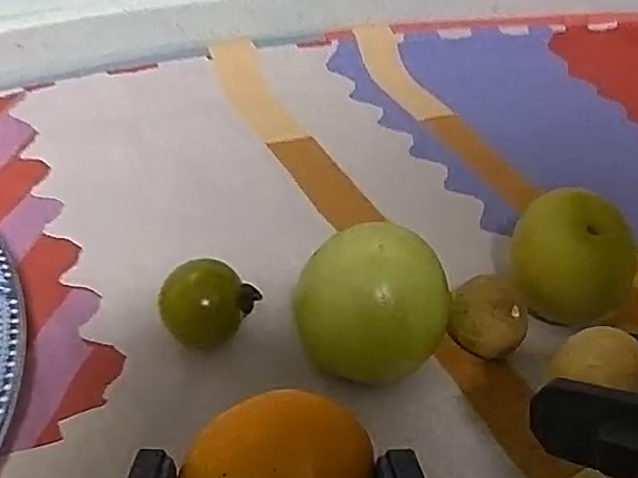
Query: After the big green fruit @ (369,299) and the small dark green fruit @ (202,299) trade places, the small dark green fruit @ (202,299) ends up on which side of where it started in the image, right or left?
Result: right
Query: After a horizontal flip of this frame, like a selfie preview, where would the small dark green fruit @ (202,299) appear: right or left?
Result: right
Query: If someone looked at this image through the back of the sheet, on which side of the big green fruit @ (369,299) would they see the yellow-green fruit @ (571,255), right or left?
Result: left
